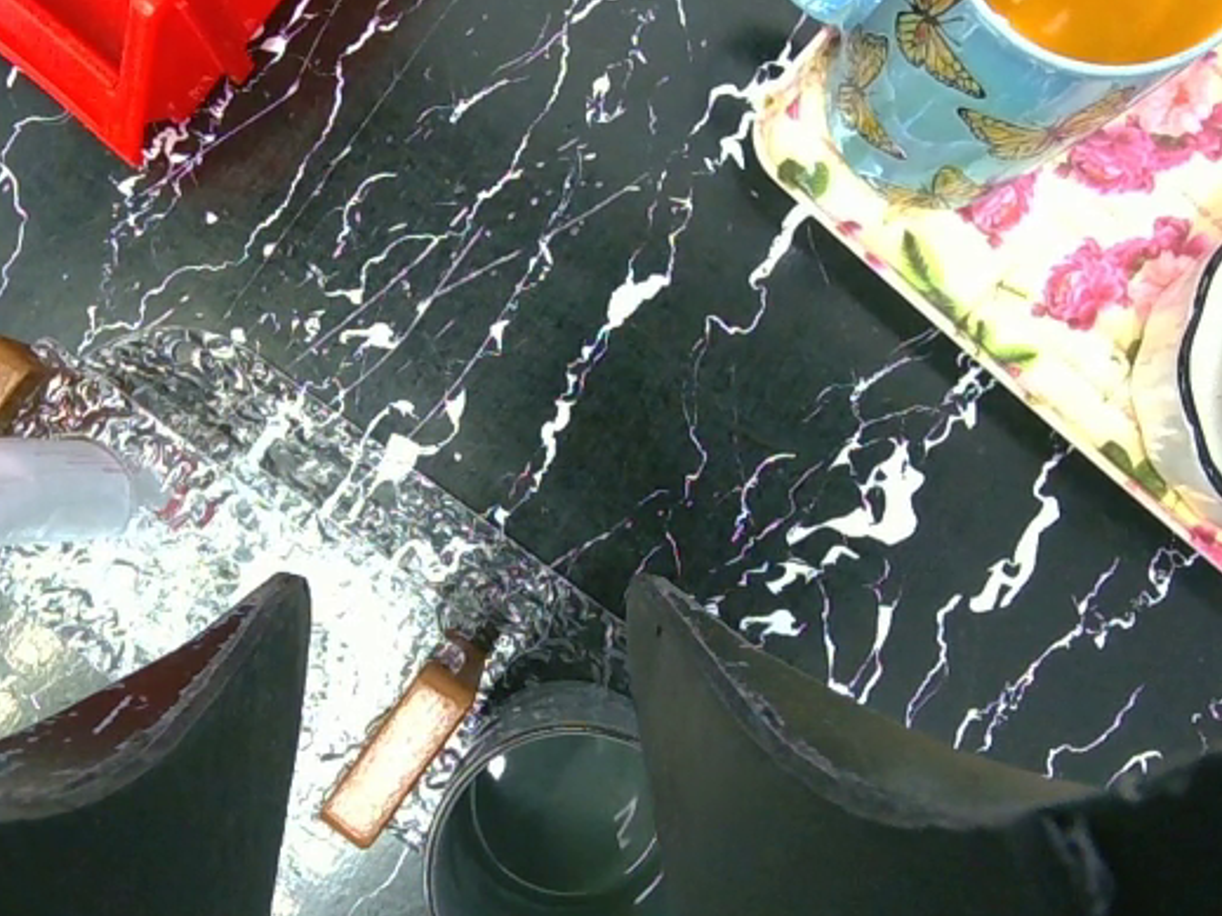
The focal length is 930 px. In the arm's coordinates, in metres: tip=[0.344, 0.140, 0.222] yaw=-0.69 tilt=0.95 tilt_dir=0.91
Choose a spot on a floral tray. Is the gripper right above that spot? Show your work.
Floral tray: pixel (1041, 276)
Spot straight below the gripper: (502, 574)
Gap right in the picture ≈ 0.207 m
Gap up in the picture ≈ 0.110 m
Picture right, in the arm's axes = (cos(yaw), sin(yaw)) = (cos(-0.69), sin(-0.69)) = (0.771, -0.637)
Picture up, in the arm's axes = (-sin(yaw), cos(yaw)) = (0.637, 0.771)
Move = gap right · picture right + gap up · picture up = 0.207 · (0.771, -0.637) + 0.110 · (0.637, 0.771) = (0.230, -0.047) m
New position = tip + move = (0.344, 0.140) + (0.230, -0.047) = (0.574, 0.093) m
Length of the move = √(0.230² + (-0.047)²) = 0.235 m
Lined up (within 0.02 m)? 0.235 ≥ 0.02, so no
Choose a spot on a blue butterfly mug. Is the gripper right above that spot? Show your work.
Blue butterfly mug: pixel (947, 104)
Spot straight below the gripper: (502, 574)
Gap right in the picture ≈ 0.138 m
Gap up in the picture ≈ 0.140 m
Picture right, in the arm's axes = (cos(yaw), sin(yaw)) = (cos(-0.69), sin(-0.69)) = (0.771, -0.637)
Picture up, in the arm's axes = (-sin(yaw), cos(yaw)) = (0.637, 0.771)
Move = gap right · picture right + gap up · picture up = 0.138 · (0.771, -0.637) + 0.140 · (0.637, 0.771) = (0.196, 0.020) m
New position = tip + move = (0.344, 0.140) + (0.196, 0.020) = (0.540, 0.160) m
Length of the move = √(0.196² + 0.020²) = 0.197 m
Lined up (within 0.02 m)? 0.197 ≥ 0.02, so no
